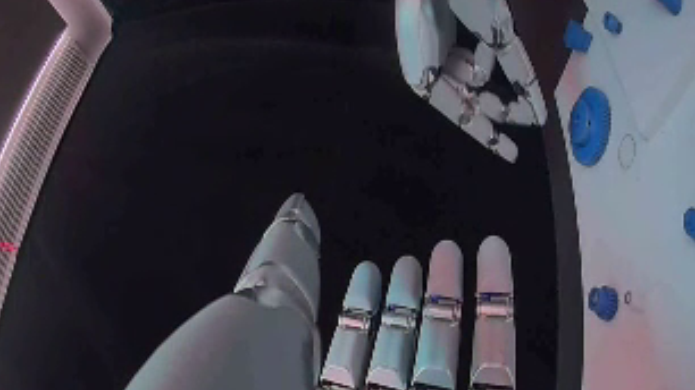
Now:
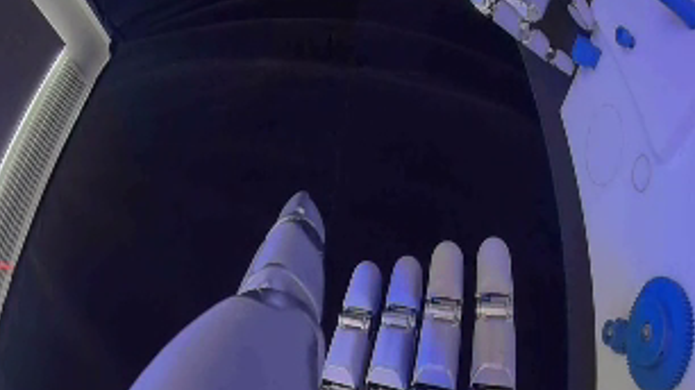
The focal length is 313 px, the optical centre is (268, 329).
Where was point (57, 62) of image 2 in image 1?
[60, 43]
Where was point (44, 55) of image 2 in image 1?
[46, 37]
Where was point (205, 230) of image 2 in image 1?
[208, 209]
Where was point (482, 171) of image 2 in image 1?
[481, 155]
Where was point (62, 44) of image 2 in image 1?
[64, 25]
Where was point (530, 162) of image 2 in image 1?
[529, 148]
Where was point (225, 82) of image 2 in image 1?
[228, 63]
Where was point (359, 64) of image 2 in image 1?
[362, 47]
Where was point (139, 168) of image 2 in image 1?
[143, 149]
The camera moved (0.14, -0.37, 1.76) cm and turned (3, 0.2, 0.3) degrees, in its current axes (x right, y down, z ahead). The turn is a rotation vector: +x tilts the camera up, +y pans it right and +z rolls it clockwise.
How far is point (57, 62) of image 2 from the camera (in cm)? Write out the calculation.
Same point in image 1: (60, 43)
Lens distortion: too large to triangulate
Estimated depth ≈ 109.4 cm
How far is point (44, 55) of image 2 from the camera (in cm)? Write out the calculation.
Same point in image 1: (46, 37)
Lens distortion: too large to triangulate
Estimated depth ≈ 103.7 cm
